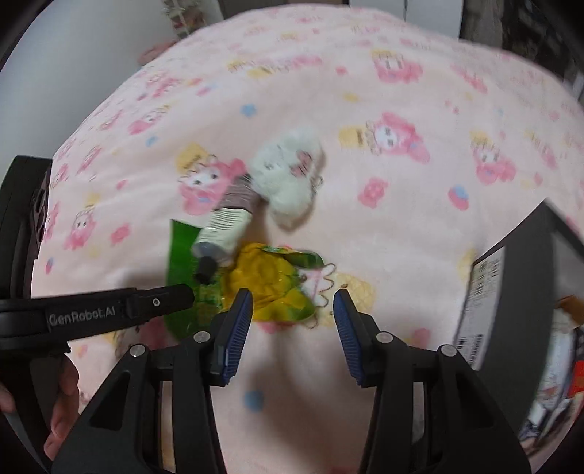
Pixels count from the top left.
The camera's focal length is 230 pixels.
What's the camera-distance offset of the white plush toy at (288, 179) beyond the yellow wrapper at (266, 281) in mm?
26
What's the camera-distance offset of the spot at pixel (460, 112) beyond the spot at pixel (292, 216) in mm?
32
What's the camera-distance offset of the spot at pixel (426, 289) beyond the spot at pixel (221, 321) in mm?
59
